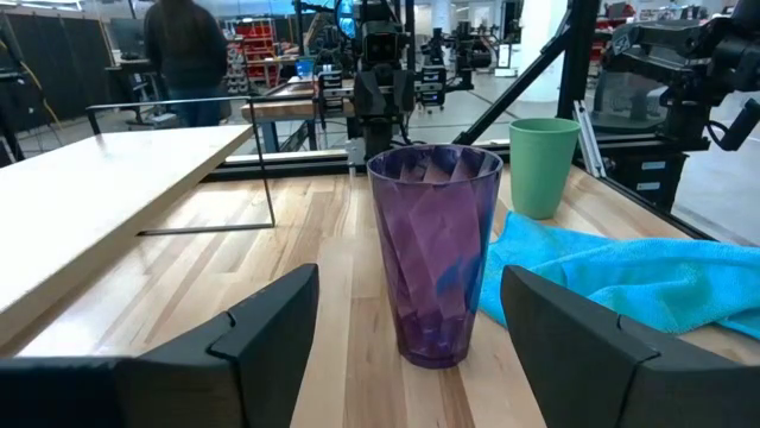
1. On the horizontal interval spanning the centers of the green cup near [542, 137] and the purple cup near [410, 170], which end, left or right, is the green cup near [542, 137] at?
right
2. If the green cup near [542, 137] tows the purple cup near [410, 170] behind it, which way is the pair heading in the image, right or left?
right
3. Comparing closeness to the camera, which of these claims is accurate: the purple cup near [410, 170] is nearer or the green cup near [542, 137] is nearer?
the purple cup is nearer
